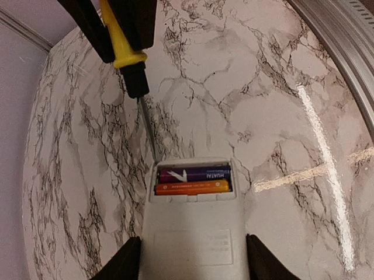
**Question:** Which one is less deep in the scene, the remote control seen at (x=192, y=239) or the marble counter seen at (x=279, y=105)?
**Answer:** That's the remote control.

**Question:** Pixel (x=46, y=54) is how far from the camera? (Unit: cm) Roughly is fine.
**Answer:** Its depth is about 57 cm.

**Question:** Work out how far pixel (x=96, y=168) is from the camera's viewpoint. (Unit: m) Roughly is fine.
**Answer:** Pixel (x=96, y=168) sits about 0.29 m away.

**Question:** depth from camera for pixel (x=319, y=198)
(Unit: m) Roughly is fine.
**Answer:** 0.17 m or so.

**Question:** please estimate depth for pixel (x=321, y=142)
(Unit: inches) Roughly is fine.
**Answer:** Pixel (x=321, y=142) sits about 7 in away.

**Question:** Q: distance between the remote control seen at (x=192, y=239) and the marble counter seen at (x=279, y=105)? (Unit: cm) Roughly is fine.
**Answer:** That's roughly 18 cm.

